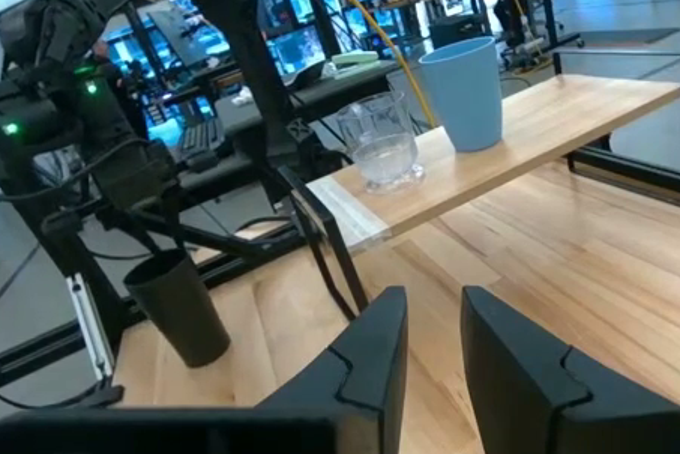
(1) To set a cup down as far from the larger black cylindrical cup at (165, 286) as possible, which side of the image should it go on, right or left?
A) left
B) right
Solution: B
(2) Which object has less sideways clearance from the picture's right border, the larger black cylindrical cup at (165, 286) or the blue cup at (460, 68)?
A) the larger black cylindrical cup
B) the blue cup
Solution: B
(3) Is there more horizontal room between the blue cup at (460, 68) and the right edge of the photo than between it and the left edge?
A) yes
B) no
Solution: B
